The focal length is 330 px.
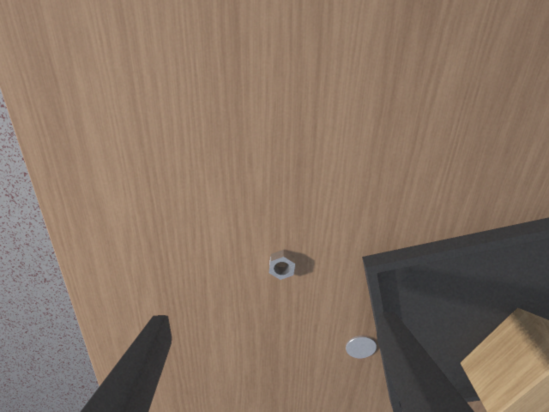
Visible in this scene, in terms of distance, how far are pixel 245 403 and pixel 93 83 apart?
0.275 meters

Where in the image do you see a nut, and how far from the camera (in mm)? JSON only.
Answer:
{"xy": [281, 270], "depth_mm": 222}

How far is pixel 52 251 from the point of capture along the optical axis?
3.224 feet

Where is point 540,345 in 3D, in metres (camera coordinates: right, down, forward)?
(0.167, 0.087, 0.210)

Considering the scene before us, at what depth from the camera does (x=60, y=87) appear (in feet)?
0.576

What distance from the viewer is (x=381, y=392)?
284 millimetres

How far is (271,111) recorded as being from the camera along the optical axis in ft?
0.588

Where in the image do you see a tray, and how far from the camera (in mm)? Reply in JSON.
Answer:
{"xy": [461, 291], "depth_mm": 229}

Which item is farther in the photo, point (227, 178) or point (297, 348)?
point (297, 348)

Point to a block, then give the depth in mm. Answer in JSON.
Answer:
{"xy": [512, 365], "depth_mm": 221}

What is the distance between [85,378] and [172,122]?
1.419 metres

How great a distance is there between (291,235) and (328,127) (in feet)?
0.236

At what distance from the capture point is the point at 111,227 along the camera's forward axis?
21.4 cm

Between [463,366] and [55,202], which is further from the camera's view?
[463,366]

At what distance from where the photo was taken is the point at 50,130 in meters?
0.186

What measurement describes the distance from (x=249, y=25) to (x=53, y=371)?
4.917 ft

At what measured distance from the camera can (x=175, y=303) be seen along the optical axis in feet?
0.794

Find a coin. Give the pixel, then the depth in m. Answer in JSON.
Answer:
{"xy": [360, 347], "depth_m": 0.256}

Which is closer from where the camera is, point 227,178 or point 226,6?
point 226,6

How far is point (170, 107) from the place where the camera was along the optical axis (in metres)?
0.179

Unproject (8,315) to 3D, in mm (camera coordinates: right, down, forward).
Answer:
(-878, 360, 1102)
